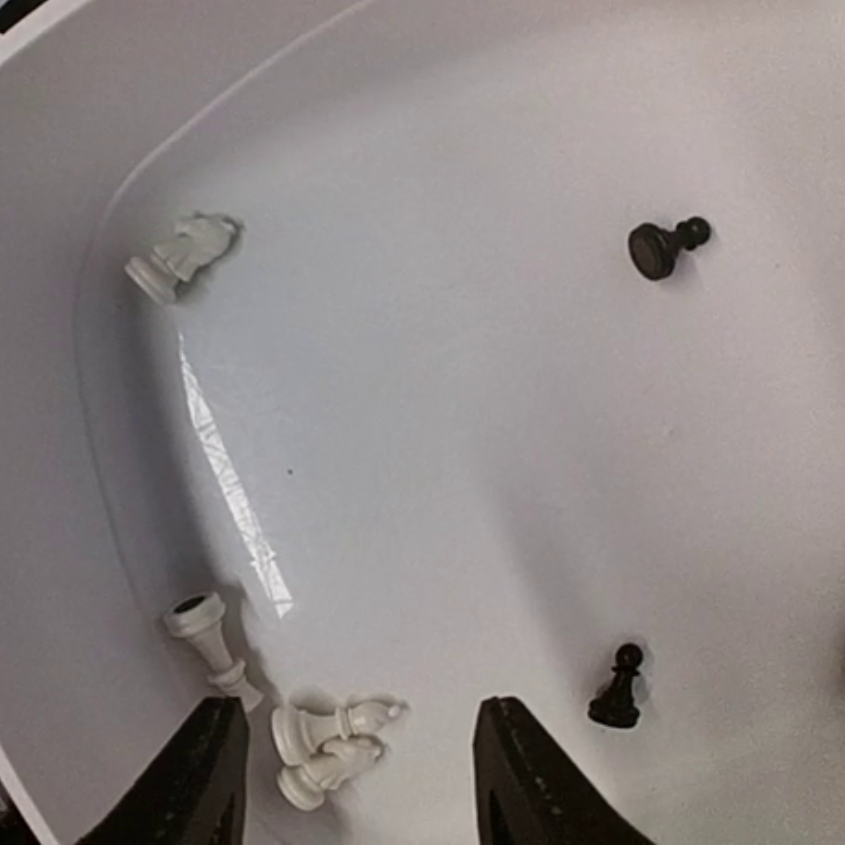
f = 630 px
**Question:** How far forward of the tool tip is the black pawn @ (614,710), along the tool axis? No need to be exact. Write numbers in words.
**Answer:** four centimetres

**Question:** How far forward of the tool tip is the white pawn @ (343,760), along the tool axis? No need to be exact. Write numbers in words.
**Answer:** five centimetres

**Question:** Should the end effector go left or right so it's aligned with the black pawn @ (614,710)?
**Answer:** right

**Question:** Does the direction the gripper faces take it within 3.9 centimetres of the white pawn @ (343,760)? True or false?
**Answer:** false

